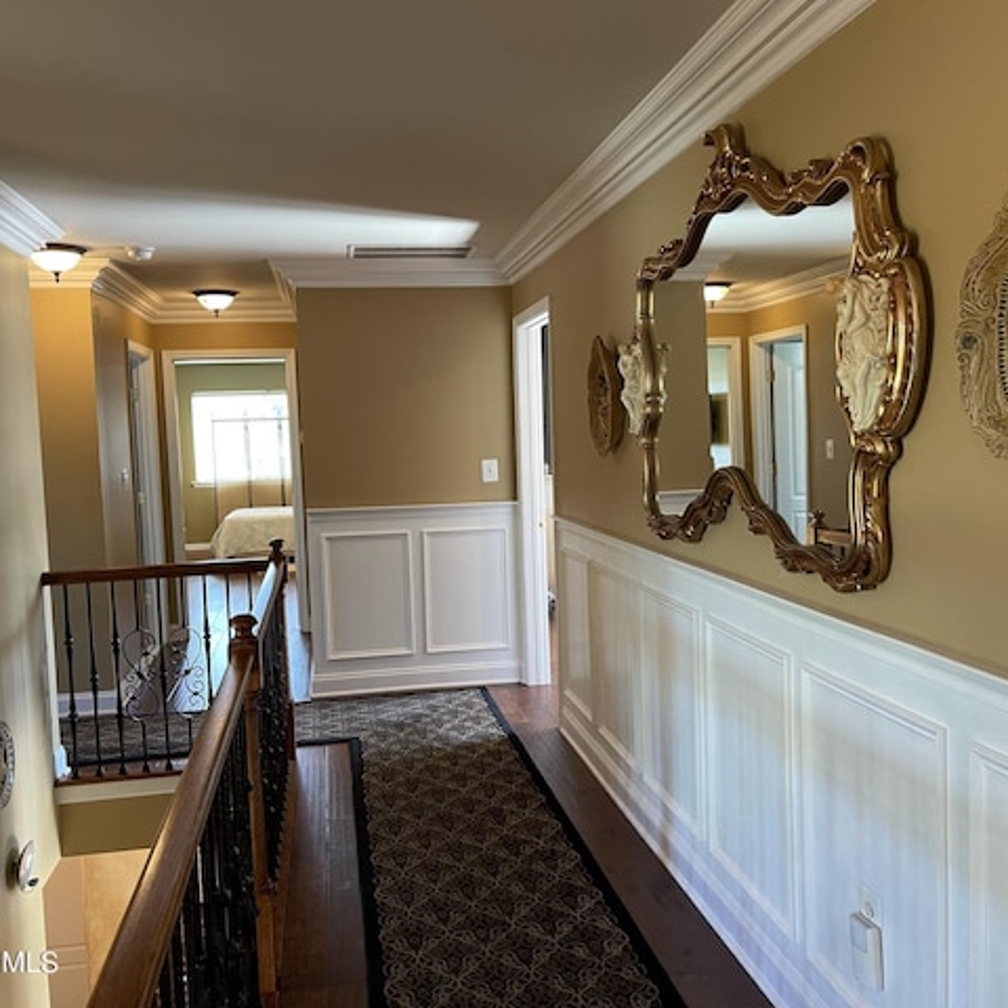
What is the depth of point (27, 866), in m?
3.69
